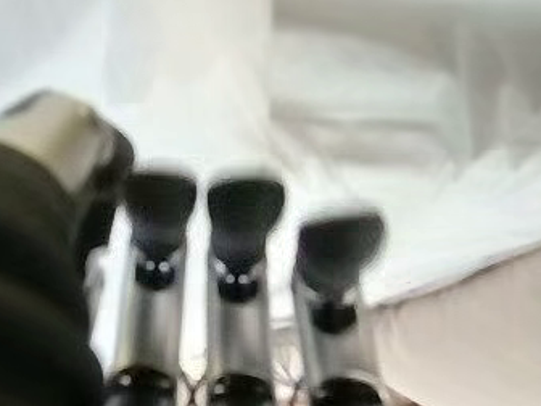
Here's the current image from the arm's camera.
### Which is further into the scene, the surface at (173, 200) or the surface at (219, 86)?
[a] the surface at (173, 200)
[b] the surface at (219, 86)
[b]

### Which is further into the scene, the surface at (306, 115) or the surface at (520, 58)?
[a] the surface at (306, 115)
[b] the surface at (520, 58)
[b]

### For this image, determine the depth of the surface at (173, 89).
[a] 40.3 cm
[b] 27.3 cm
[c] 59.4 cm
[b]

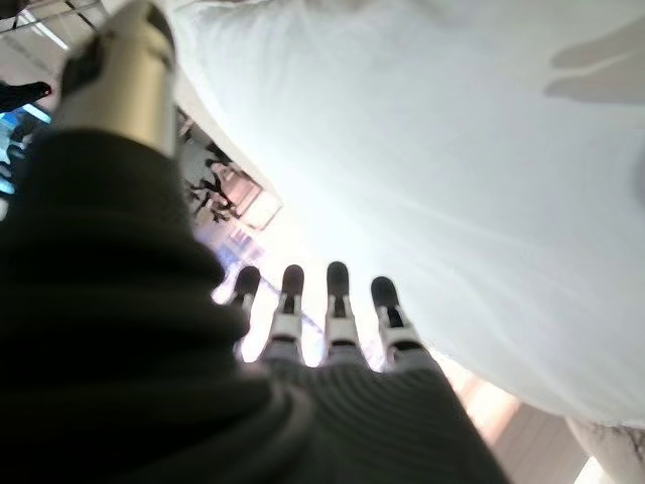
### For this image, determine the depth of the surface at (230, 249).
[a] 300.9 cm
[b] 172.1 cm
[a]

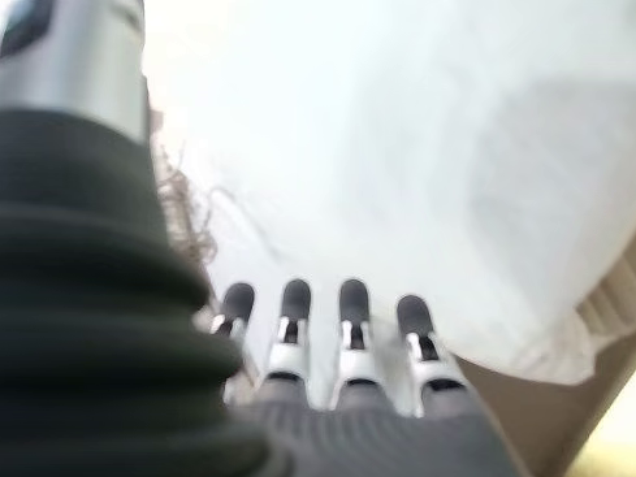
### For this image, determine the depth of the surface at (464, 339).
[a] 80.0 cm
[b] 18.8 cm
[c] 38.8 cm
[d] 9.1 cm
[c]

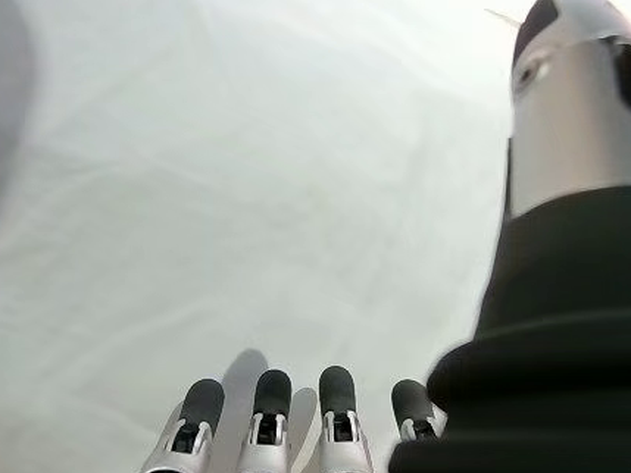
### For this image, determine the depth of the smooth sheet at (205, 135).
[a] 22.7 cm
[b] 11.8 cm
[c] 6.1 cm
[a]

